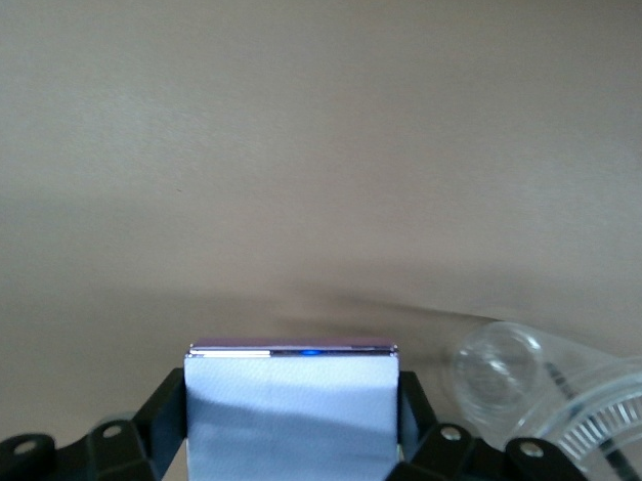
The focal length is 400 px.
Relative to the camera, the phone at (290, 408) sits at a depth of 13.7 cm.
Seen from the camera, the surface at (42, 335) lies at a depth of 24.3 cm.
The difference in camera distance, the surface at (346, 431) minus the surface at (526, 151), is -9.7 cm.
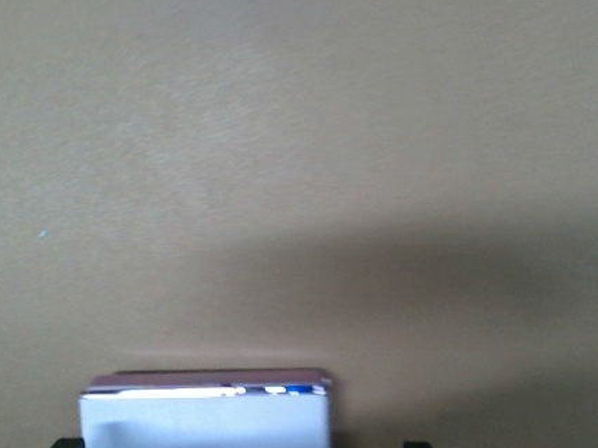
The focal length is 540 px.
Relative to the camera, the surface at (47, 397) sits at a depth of 17.1 cm.
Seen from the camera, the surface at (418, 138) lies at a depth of 16.2 cm.
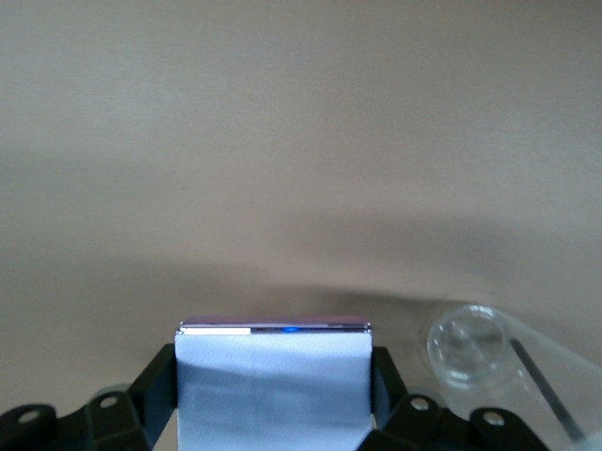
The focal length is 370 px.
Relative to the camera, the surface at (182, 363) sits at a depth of 13.4 cm.
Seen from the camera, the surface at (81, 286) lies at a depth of 24.9 cm.
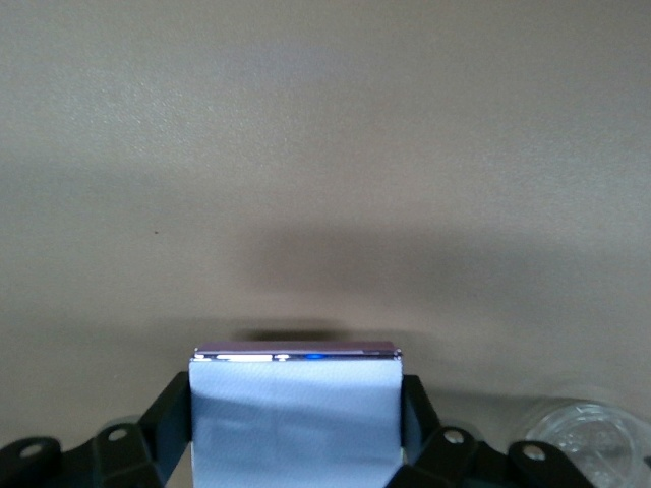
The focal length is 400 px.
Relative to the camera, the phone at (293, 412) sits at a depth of 13.4 cm.
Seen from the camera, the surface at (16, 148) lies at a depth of 16.0 cm.
